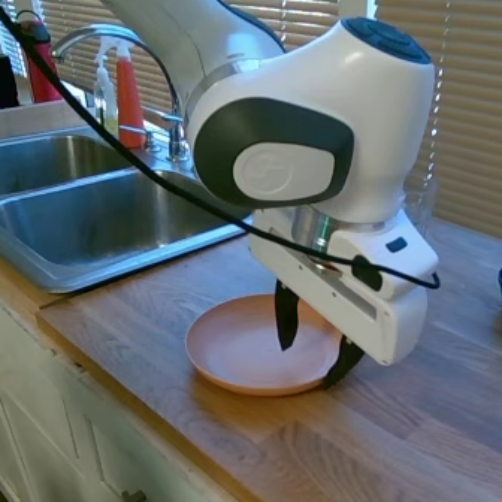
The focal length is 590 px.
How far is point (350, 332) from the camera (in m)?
0.531
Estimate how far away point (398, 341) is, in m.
0.486
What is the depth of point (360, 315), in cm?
51.2
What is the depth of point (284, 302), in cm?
60.2
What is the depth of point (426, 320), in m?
0.503
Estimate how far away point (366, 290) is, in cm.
48.0
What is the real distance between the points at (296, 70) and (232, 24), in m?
0.098
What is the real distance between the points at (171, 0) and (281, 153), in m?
0.147
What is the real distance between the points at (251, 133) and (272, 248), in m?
0.204
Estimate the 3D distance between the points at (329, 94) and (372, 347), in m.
0.221
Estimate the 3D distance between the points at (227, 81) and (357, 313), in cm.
22.1
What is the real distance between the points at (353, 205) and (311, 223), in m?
0.041
